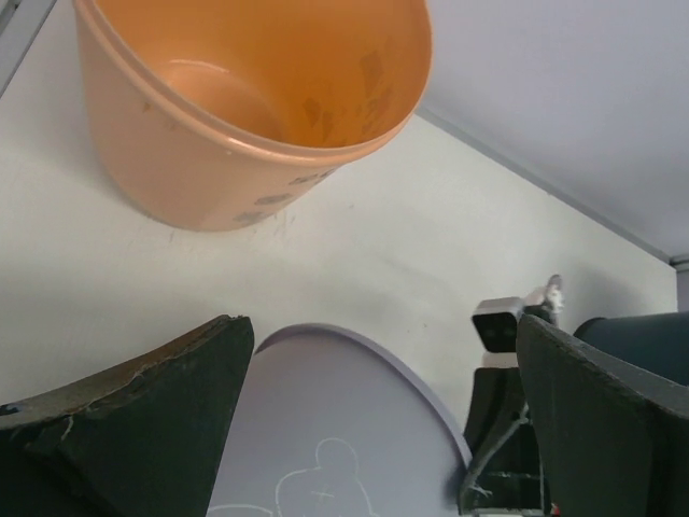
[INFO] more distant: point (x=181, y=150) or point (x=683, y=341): Point (x=683, y=341)
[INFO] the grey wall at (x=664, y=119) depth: 59 centimeters
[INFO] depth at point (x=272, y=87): 54 centimeters
